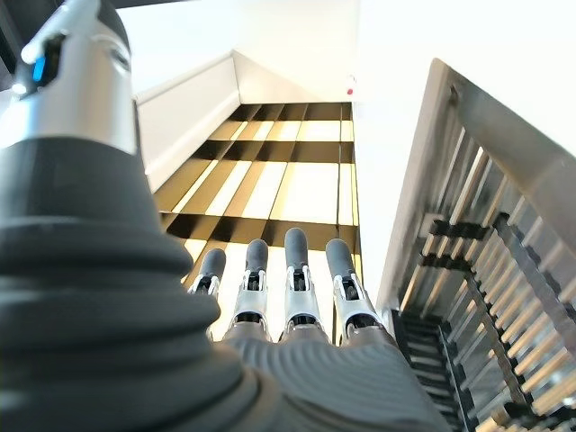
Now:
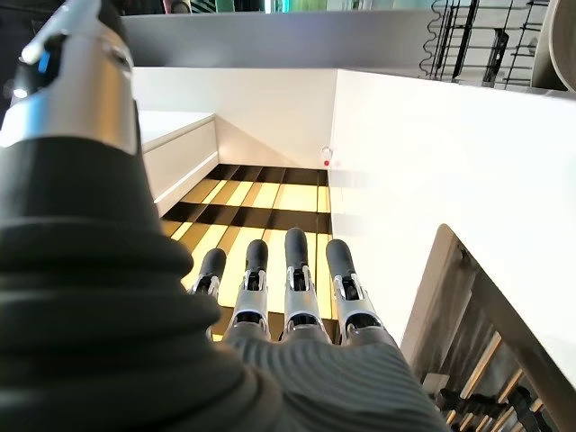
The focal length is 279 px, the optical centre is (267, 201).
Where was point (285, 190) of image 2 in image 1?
[307, 127]
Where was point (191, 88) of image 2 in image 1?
[207, 24]
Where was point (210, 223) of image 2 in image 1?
[236, 159]
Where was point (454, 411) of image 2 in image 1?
[444, 244]
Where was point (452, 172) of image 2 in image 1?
[446, 18]
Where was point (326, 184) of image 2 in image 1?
[350, 117]
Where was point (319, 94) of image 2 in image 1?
[342, 15]
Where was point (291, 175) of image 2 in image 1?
[313, 111]
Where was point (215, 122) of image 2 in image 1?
[234, 59]
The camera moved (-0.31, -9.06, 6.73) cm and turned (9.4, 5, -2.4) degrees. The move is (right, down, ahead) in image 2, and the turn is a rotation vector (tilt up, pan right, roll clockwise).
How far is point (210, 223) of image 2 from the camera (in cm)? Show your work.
Same point in image 1: (236, 159)
Lens distortion: small
With the camera's turn undone = (236, 159) rotated by (-9.4, -5, 2.4) degrees = (212, 203)
Parallax in y = 203 − 223 = -20 px
Pixels from centre = 203 − 201 = 2 px
Depth = (focal length × move down − pixels from centre × move ahead) ÷ parallax = (279 × (-9.06) − 2 × 6.73) ÷ (-20) = (-2527.74 − 13.46) ÷ (-20) = -2541.2 ÷ (-20) = 127.1 cm
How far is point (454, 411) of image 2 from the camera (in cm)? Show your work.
Same point in image 1: (444, 244)
Lens distortion: too large to triangulate
Depth by eye ≈ 28.6 cm
